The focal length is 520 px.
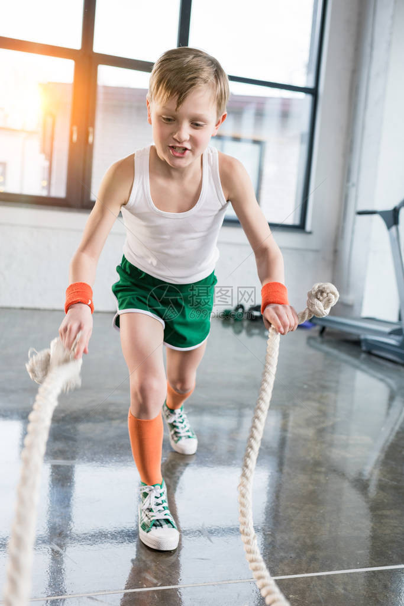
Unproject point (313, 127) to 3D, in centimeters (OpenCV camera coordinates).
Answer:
(86, -134, 395)

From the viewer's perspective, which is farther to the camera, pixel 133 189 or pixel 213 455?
pixel 213 455

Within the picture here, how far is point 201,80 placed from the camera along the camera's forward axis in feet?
3.07

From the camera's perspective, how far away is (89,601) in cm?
76

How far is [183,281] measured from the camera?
1172mm

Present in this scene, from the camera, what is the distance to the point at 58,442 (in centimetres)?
135

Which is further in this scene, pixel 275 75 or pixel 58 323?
pixel 275 75

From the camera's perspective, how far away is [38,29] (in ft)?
11.0

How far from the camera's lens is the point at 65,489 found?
1102mm

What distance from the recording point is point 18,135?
348 cm

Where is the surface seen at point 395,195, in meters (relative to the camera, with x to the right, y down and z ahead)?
(1.33, -0.73, 3.54)

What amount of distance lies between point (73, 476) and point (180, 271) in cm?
52

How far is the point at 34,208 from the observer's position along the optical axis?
3.50 metres

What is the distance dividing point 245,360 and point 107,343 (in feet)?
2.29

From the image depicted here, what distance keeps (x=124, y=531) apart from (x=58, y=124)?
3.14m

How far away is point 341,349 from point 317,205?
1472 mm

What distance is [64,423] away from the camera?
1.50 metres

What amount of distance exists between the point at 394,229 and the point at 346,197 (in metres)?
1.22

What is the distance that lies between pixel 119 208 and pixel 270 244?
312mm

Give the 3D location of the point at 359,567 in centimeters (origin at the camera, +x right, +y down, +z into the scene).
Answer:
(28, 47, 92)

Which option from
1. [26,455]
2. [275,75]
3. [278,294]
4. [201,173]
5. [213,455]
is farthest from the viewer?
[275,75]

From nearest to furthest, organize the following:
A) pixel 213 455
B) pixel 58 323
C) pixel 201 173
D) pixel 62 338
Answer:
1. pixel 62 338
2. pixel 201 173
3. pixel 213 455
4. pixel 58 323
